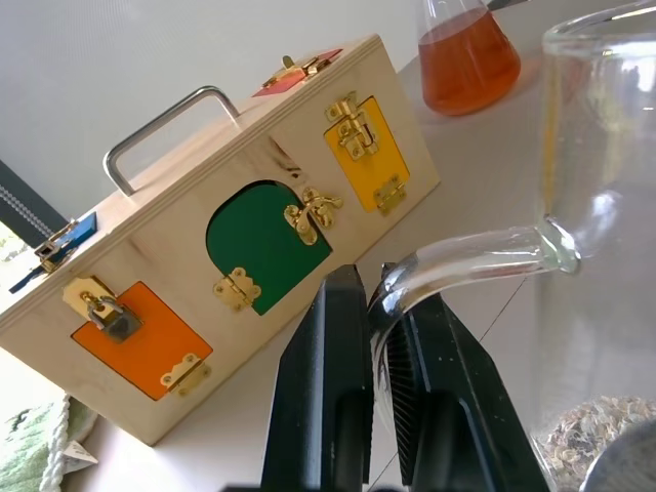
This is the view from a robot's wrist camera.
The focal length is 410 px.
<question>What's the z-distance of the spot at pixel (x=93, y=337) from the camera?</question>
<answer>230 mm</answer>
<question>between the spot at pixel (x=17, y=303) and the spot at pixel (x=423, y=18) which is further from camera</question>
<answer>the spot at pixel (x=423, y=18)</answer>
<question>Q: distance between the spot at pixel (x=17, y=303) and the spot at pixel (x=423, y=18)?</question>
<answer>399 mm</answer>
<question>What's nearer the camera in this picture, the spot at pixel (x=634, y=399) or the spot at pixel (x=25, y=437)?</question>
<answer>the spot at pixel (x=634, y=399)</answer>
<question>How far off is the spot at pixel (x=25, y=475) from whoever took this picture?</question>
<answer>273 mm</answer>
